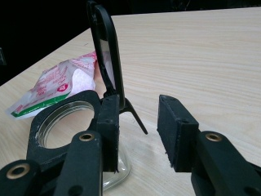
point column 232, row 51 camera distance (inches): 12.2
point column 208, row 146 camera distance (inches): 2.5
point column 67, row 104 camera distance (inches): 7.2
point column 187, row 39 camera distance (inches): 15.2
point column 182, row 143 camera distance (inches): 3.0
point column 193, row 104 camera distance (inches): 9.7
